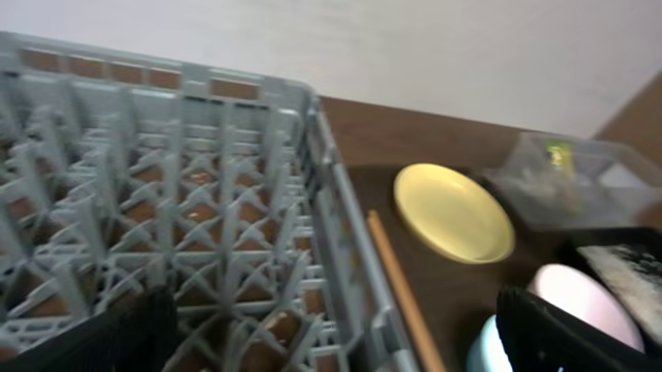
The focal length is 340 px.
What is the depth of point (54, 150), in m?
0.33
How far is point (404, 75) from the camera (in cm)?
67.1
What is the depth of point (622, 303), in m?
0.48
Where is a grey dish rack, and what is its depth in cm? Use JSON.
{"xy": [176, 187], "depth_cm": 36.2}
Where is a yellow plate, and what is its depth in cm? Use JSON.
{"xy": [453, 215], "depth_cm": 50.6}
